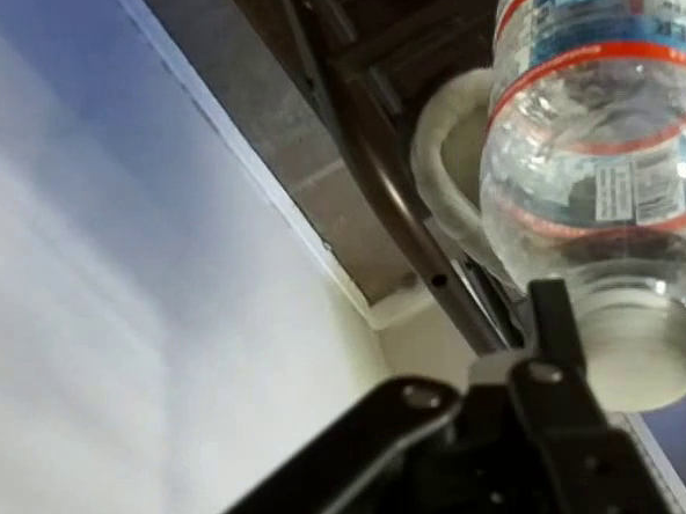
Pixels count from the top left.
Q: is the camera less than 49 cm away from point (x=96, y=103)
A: no
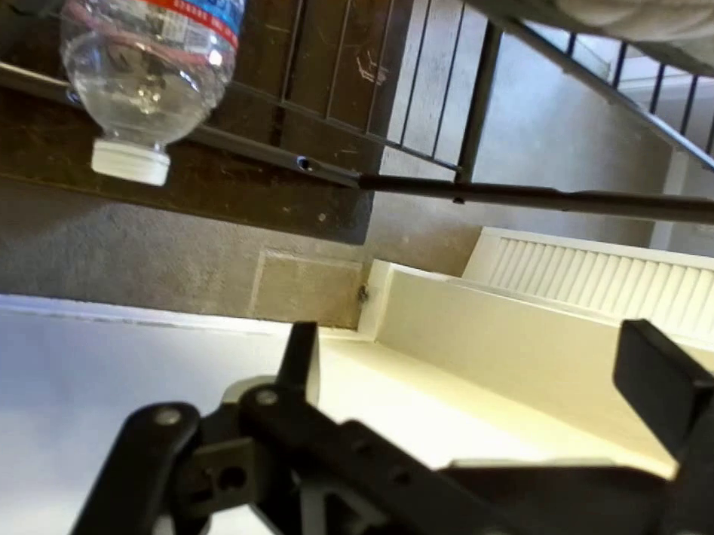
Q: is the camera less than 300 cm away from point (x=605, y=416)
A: yes
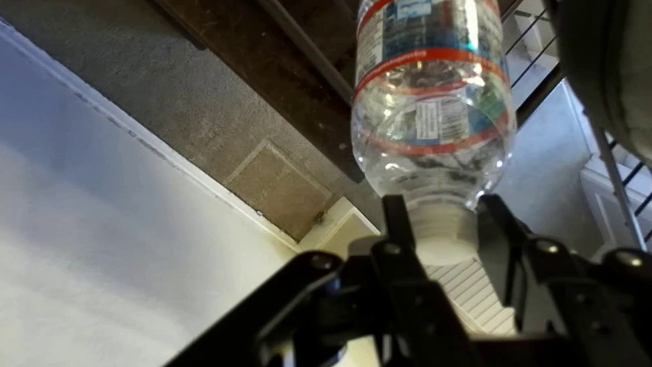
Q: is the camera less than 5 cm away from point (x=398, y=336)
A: no
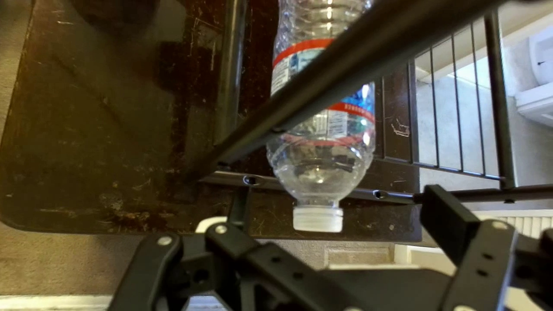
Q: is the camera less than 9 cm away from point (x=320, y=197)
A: no
